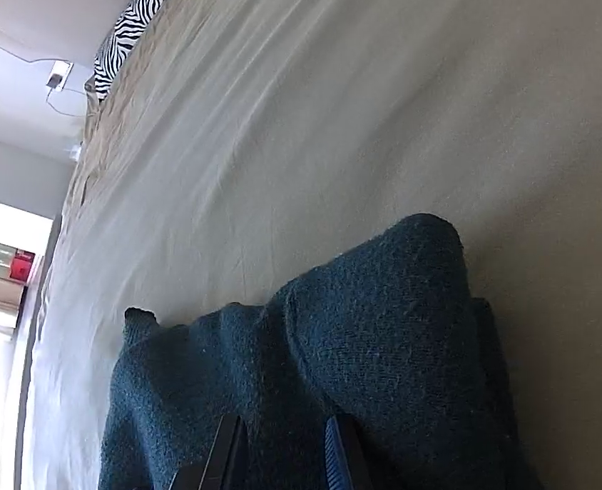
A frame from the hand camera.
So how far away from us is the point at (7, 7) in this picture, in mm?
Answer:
about 1354 mm
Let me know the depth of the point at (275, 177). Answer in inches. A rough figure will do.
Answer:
about 10 in
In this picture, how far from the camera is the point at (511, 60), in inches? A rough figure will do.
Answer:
about 6 in
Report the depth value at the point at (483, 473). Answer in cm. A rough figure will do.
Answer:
about 8 cm
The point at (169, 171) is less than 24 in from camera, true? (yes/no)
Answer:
yes
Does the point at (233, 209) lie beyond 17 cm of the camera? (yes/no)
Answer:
yes
